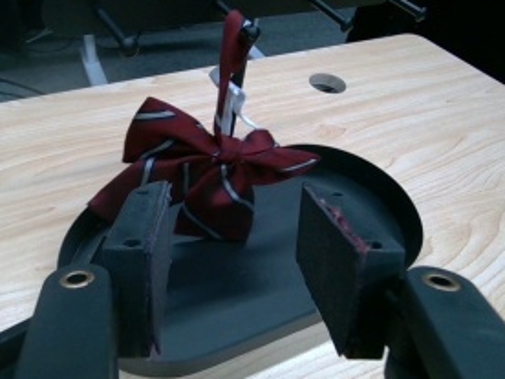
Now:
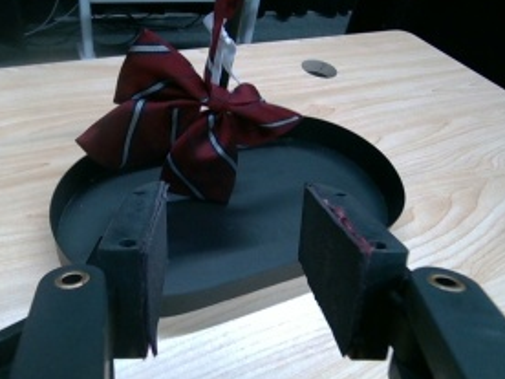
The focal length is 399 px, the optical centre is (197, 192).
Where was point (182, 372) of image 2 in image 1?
out of view
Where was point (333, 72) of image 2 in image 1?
[342, 86]
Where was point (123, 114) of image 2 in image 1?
[133, 173]
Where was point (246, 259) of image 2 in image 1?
[260, 306]
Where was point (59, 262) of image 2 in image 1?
hidden
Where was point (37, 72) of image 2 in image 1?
[39, 105]
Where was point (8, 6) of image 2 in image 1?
[8, 16]
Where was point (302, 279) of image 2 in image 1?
[319, 326]
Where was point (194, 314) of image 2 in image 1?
[210, 371]
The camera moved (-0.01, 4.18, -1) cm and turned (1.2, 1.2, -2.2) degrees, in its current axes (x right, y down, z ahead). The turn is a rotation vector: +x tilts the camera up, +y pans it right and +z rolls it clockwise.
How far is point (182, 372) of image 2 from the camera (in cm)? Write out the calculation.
Match in image 1: out of view, so can't triangulate
Depth ≈ 24.3 cm
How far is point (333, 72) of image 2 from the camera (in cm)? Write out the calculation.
Match in image 1: (342, 86)
Lens distortion: small
Corrected for the turn = (342, 86) rotated by (-1.2, -1.2, 2.2) degrees = (336, 101)
Disparity in y = 101 − 72 = 29 px
Pixels from centre = 101 − 192 = -91 px
Depth = (focal length × move down − pixels from centre × move ahead) / disparity = (399 × 4.18 − (-91) × (-1)) / 29 = (1667.82 − 91) / 29 = 1576.82 / 29 = 54.4 cm
